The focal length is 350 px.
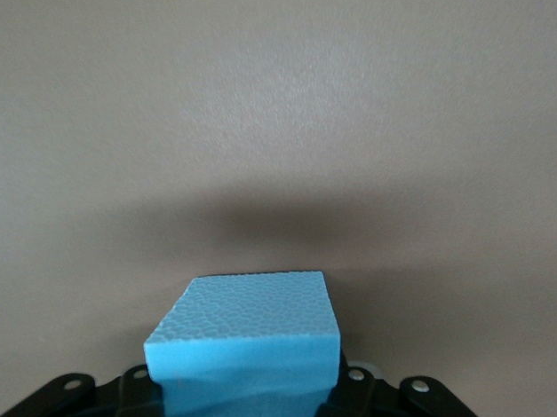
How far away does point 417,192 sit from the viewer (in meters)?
0.147

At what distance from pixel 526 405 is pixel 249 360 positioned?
144mm

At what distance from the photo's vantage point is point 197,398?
0.108 meters

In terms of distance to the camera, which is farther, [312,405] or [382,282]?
[382,282]

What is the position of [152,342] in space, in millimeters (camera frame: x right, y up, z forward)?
(-39, -41, 104)

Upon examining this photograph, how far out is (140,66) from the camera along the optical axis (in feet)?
0.464

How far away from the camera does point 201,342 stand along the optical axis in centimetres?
10.4

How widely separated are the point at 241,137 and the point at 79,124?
0.069m

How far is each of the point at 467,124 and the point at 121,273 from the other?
0.163 metres

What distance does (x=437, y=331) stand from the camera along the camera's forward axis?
0.509ft

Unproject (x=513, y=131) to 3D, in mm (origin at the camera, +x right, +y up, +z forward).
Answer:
(98, 32, 142)

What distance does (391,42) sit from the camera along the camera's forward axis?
0.453 feet

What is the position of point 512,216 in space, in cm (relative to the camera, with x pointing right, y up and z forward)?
(10.1, -0.3, 14.7)

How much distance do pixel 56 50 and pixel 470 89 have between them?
0.561ft

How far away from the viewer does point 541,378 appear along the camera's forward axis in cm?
15.7

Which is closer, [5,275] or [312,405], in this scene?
[312,405]

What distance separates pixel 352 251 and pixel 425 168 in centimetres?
4.7

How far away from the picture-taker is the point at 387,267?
15.1 cm

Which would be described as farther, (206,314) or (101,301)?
(101,301)

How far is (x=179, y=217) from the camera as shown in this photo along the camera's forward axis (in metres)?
0.150

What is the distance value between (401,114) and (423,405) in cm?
10.6
